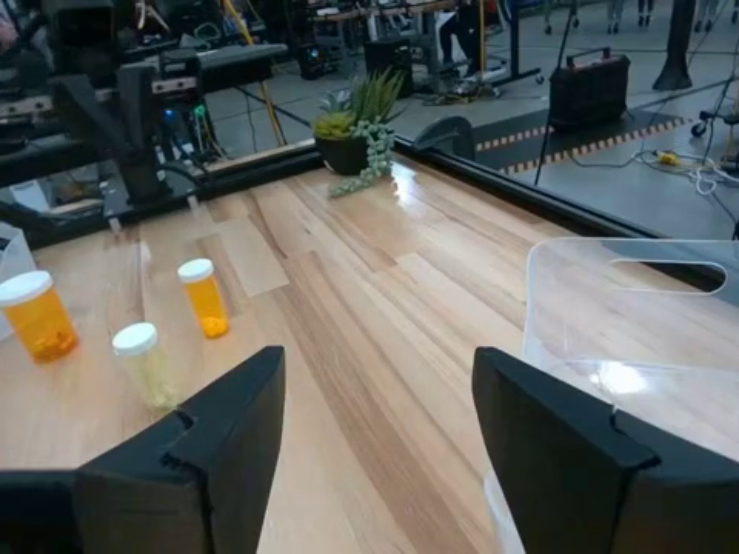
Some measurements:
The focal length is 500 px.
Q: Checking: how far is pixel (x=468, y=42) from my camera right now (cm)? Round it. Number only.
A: 485
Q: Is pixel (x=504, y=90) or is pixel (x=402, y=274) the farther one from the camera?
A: pixel (x=504, y=90)
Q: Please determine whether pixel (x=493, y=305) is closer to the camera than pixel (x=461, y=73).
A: Yep.
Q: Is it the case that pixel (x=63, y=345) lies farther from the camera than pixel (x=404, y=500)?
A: Yep.
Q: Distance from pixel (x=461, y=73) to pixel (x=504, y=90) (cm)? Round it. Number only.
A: 46
